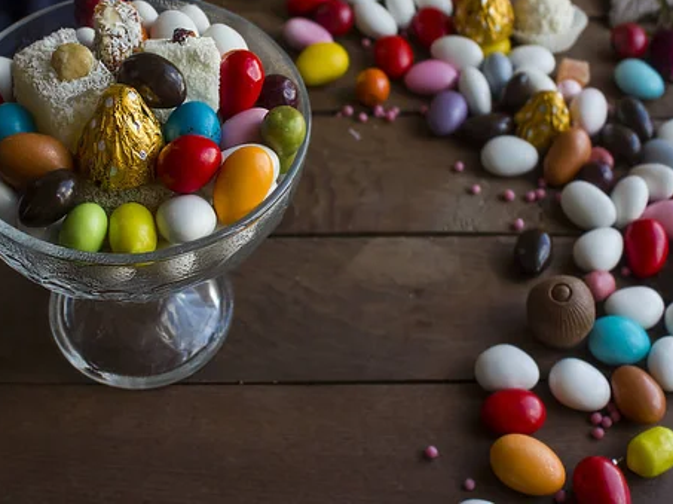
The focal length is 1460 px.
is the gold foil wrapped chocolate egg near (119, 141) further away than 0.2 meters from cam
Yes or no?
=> yes
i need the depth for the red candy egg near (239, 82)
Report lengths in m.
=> 0.541 meters
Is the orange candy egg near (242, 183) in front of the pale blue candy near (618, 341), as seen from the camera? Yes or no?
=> yes
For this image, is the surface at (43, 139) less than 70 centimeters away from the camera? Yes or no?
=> yes
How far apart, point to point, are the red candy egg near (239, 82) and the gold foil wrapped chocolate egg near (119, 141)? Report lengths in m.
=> 0.058 meters
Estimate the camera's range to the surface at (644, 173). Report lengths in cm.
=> 66.0 centimeters
